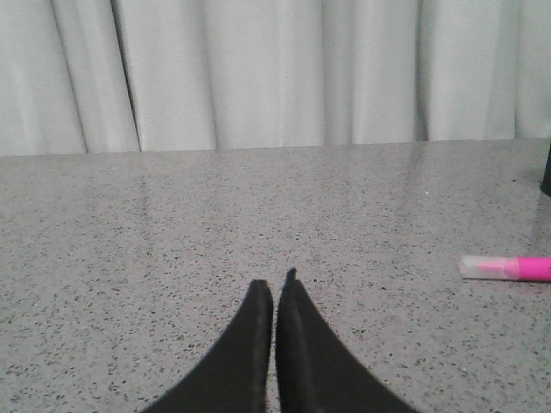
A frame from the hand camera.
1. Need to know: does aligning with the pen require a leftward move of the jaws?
no
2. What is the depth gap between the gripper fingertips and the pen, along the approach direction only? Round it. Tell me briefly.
15 cm in the pointing direction.
